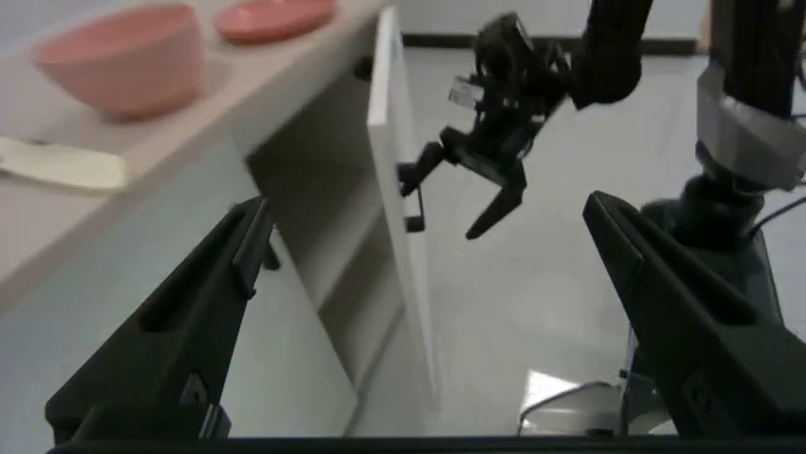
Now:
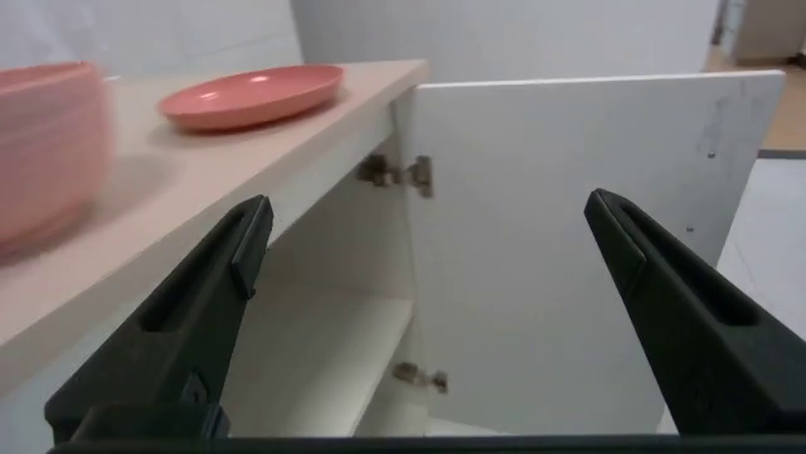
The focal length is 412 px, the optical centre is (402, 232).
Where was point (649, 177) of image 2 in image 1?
hidden
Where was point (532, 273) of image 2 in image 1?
hidden
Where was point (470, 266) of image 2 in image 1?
hidden
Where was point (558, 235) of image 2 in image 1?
hidden
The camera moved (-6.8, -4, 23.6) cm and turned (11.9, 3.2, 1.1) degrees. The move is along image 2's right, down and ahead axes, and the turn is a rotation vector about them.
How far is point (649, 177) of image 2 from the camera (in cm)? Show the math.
Match in image 1: hidden, so can't triangulate
Depth by eye: about 48.6 cm
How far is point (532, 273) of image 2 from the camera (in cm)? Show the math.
Match in image 1: hidden, so can't triangulate
Depth by eye: about 59.5 cm
